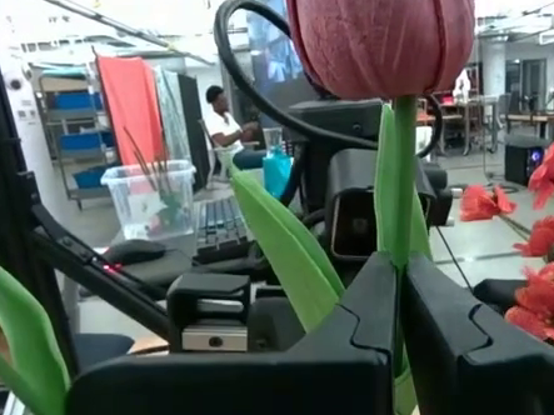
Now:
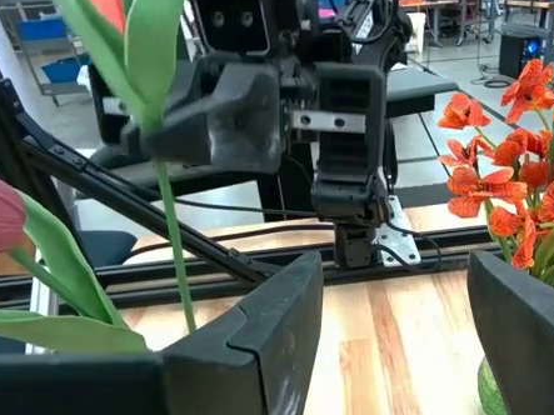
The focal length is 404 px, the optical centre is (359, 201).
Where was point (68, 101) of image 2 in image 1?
[91, 206]
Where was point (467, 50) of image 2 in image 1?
[473, 159]
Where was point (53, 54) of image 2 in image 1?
[85, 163]
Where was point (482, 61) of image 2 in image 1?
[488, 169]
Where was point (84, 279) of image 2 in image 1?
[53, 375]
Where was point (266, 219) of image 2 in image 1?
hidden
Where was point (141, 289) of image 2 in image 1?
hidden
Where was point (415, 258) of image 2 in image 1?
hidden
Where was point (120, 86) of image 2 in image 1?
moved
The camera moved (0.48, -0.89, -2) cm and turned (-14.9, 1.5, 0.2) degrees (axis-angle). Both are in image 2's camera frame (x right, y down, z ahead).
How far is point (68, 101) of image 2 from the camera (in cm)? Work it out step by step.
Match in image 1: (91, 206)
Lens distortion: small
Corrected for the turn = (91, 206) rotated by (14.9, -1.5, -0.2) degrees = (67, 99)
Shift in y = 99 - 101 = -2 px, too small to triangulate
Depth ~ 433.0 cm
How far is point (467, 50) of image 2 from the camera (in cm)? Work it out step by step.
Match in image 1: (473, 159)
Lens distortion: small
Corrected for the turn = (473, 159) rotated by (14.9, -1.5, -0.2) degrees = (468, 48)
Shift in y = 48 - 50 = -2 px, too small to triangulate
Depth ~ 534.9 cm
